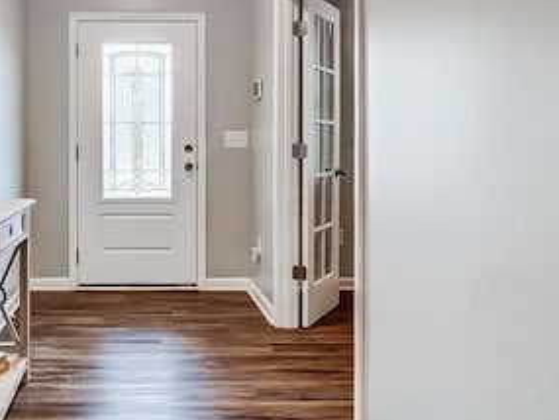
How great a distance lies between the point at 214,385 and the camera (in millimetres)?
2802

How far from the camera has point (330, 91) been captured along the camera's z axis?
13.3 ft

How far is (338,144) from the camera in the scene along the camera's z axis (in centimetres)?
423

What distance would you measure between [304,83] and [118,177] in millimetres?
1584

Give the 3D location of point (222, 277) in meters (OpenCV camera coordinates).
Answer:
(-0.44, 0.49, 4.55)

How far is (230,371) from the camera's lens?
2981mm

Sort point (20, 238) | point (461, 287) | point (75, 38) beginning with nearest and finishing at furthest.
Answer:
point (461, 287) < point (20, 238) < point (75, 38)

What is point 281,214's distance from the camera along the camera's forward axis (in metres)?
3.66

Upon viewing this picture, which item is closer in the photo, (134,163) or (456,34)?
(456,34)

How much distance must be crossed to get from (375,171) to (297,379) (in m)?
1.24

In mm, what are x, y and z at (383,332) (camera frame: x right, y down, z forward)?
(314, 389, 2141)

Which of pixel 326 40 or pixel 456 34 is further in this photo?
pixel 326 40

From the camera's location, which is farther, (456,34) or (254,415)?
(254,415)

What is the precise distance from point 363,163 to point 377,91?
0.26 meters

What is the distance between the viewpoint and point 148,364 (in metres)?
2.98

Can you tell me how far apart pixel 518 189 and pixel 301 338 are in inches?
91.5

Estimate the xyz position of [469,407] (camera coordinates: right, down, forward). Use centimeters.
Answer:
(43, 46, 163)

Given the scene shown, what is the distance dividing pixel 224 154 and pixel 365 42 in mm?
2380

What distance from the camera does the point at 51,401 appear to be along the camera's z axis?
2490 millimetres

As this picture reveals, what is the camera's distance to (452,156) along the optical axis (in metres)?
1.66

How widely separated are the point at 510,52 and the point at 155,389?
6.59 feet

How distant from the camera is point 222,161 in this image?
176 inches

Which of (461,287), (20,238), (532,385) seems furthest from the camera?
(20,238)
